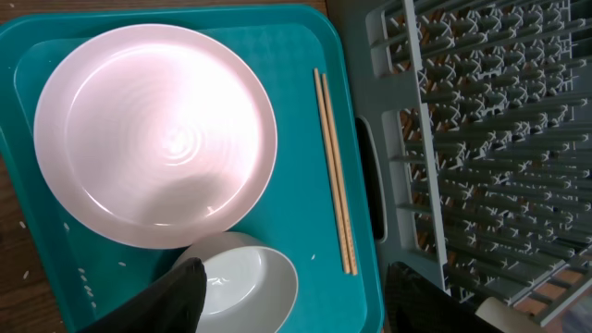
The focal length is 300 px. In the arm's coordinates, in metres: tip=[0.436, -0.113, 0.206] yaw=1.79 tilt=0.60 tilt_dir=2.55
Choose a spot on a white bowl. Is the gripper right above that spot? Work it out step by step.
White bowl: pixel (157, 133)
Spot straight below the gripper: (198, 191)
Gap right in the image ≈ -0.034 m
Gap up in the image ≈ 0.053 m
Image right, in the arm's axes = (cos(yaw), sin(yaw)) = (cos(1.79), sin(1.79)) = (-0.217, 0.976)
Image up, in the arm's axes = (-sin(yaw), cos(yaw)) = (-0.976, -0.217)
Move = gap right × image right + gap up × image up = -0.034 × (-0.217, 0.976) + 0.053 × (-0.976, -0.217) = (-0.044, -0.045) m
Goal = tip + move = (0.436, -0.113) + (-0.044, -0.045) = (0.392, -0.158) m
Length of the move = √((-0.044)² + (-0.045)²) = 0.063 m
Lined up (within 0.02 m)? 0.063 ≥ 0.02, so no
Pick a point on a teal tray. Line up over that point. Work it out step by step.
Teal tray: pixel (282, 37)
Spot straight below the gripper: (198, 191)
Gap right in the image ≈ 0.085 m
Gap up in the image ≈ 0.156 m
Image right, in the arm's axes = (cos(yaw), sin(yaw)) = (cos(1.79), sin(1.79)) = (-0.217, 0.976)
Image up, in the arm's axes = (-sin(yaw), cos(yaw)) = (-0.976, -0.217)
Move = gap right × image right + gap up × image up = 0.085 × (-0.217, 0.976) + 0.156 × (-0.976, -0.217) = (-0.171, 0.049) m
Goal = tip + move = (0.436, -0.113) + (-0.171, 0.049) = (0.265, -0.064) m
Length of the move = √((-0.171)² + 0.049²) = 0.178 m
Lined up already (within 0.02 m)? 0.178 ≥ 0.02, so no
